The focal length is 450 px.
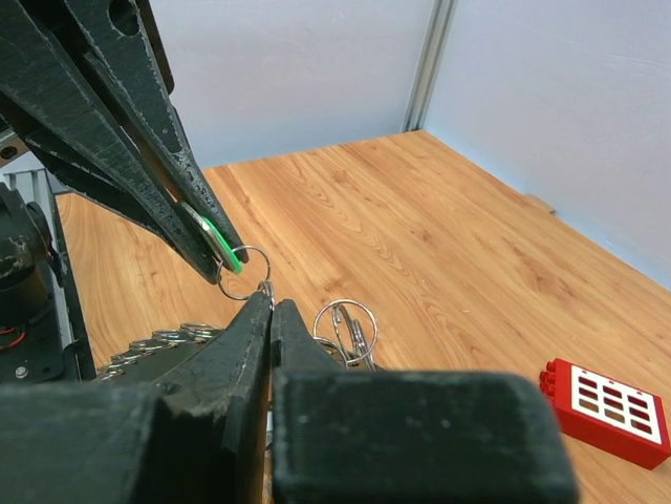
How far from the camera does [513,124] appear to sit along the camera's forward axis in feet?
2.63

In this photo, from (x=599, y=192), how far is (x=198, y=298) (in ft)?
1.98

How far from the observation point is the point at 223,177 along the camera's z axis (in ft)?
2.33

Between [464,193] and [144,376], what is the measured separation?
0.58 m

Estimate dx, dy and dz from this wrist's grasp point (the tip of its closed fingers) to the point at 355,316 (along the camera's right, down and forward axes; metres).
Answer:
(0.043, 0.057, 0.378)

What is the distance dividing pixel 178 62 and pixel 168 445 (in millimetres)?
731

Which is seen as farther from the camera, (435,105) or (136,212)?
(435,105)

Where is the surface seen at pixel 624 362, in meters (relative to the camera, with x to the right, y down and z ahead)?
(0.322, 0.124, 0.536)

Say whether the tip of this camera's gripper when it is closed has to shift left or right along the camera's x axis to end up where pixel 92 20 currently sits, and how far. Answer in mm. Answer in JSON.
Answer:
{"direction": "left", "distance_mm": 41}

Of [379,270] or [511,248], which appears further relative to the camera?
[511,248]

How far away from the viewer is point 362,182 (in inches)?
29.93

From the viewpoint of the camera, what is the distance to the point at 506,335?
54.0 centimetres

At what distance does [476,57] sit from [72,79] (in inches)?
33.24

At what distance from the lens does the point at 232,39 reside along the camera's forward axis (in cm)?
68.7

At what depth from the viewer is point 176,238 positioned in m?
0.14

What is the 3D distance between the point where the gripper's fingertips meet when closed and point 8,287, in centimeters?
37.5

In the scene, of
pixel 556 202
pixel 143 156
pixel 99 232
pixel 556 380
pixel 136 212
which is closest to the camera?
pixel 143 156

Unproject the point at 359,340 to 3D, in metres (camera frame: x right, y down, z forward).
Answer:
(0.024, 0.096, 0.494)

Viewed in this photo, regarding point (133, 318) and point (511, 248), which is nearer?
point (133, 318)

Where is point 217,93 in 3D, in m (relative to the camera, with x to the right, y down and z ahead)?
(-0.196, -0.261, 0.726)

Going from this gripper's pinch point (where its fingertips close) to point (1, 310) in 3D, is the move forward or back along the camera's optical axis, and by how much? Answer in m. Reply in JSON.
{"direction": "forward", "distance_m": 0.253}

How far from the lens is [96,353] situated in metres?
0.43

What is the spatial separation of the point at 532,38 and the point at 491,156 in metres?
0.20

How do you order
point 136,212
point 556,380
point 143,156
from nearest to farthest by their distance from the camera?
1. point 143,156
2. point 136,212
3. point 556,380

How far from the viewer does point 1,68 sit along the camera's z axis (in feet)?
0.33

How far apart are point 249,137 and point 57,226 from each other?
1.188 feet

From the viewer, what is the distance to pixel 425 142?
0.91m
